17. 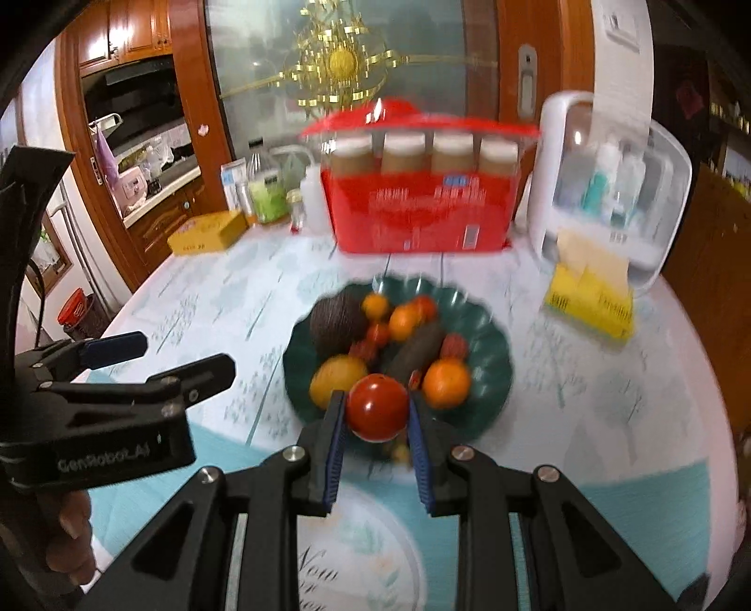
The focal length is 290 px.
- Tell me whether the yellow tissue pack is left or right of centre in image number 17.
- left
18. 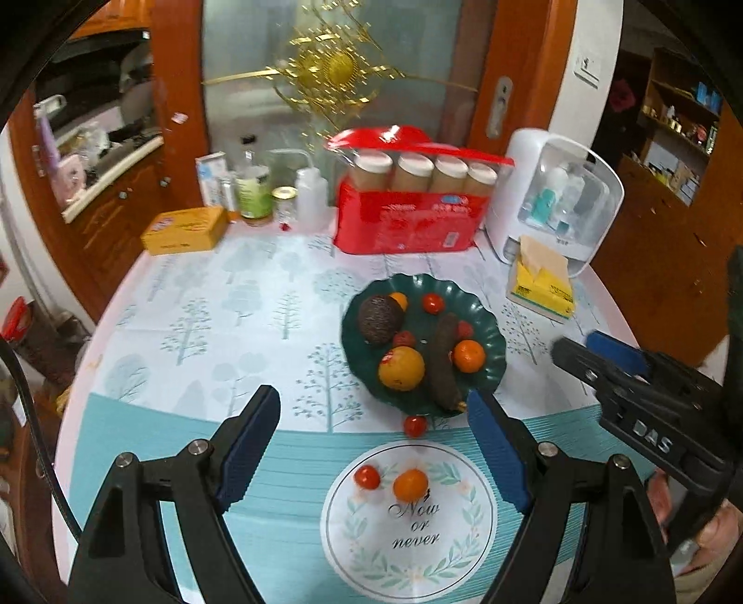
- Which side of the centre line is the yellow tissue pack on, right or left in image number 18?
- right
